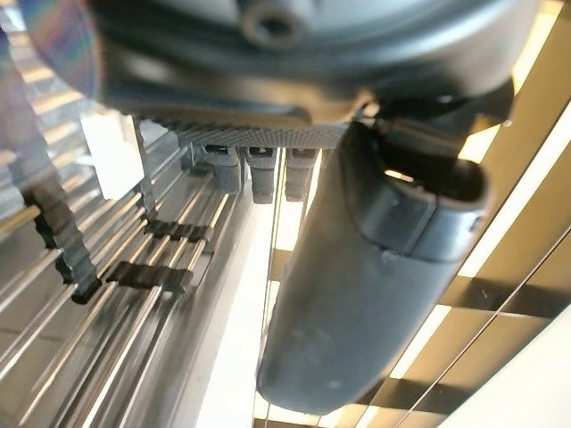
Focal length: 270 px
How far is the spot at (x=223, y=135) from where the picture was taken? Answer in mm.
90 mm
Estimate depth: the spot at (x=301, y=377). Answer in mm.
59 mm
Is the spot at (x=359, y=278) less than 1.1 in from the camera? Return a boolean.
False
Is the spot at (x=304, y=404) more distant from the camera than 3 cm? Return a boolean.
True
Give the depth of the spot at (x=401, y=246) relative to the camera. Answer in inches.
1.8 in
